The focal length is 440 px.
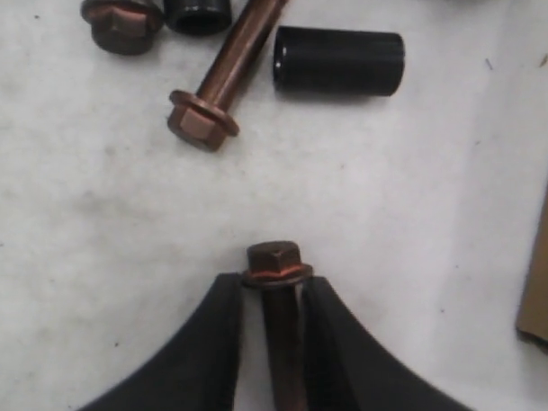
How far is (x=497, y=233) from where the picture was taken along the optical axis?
13.8 cm

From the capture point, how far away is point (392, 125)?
0.434ft

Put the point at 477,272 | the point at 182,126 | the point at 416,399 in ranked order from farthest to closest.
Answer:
the point at 477,272 → the point at 182,126 → the point at 416,399

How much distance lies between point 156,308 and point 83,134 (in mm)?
52

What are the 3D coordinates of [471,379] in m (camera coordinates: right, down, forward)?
(0.061, 0.053, 0.138)

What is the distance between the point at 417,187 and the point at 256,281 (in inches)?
2.28

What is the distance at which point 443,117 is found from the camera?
5.29 inches

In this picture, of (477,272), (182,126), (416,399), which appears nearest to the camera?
(416,399)

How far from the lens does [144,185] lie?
123 millimetres

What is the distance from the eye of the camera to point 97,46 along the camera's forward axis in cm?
12.0

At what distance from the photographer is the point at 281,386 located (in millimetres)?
119

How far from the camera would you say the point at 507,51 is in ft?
0.448

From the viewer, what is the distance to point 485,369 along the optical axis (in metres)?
0.139

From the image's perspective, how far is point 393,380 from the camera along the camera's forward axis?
7.2 centimetres

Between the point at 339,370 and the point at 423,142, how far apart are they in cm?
8.2

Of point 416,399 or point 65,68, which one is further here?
point 65,68

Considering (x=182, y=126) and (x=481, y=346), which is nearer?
(x=182, y=126)

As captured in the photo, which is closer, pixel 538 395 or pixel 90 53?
pixel 90 53

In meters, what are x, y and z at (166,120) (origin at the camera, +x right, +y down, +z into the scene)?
(-0.031, -0.024, 0.124)

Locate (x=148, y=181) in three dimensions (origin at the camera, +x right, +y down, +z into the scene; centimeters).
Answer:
(-3.5, -0.7, 12.3)

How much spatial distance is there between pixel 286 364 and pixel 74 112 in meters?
0.089

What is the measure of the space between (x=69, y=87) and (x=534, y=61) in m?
0.140

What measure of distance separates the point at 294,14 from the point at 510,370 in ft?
0.417
